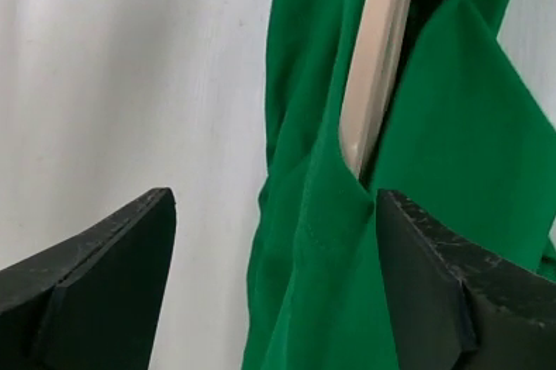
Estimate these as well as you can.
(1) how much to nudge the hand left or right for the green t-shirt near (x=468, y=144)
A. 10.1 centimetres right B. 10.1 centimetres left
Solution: A
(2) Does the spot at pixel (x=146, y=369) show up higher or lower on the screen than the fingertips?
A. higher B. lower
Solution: B
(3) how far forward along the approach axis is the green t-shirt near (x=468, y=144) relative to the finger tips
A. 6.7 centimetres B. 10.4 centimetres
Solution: B
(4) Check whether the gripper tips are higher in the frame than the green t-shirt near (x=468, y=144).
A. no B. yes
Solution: A
